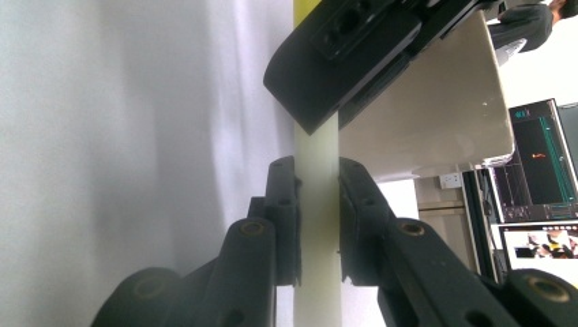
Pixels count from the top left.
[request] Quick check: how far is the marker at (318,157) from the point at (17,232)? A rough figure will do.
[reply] 8 cm.
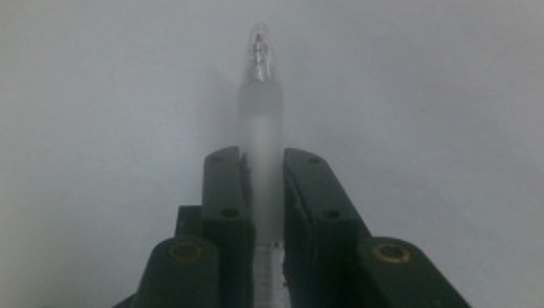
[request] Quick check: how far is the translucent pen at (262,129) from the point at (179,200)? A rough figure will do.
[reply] 5 cm.
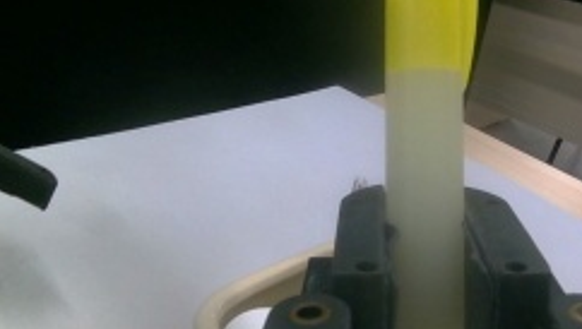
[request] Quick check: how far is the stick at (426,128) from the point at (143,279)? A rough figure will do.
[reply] 29 cm.
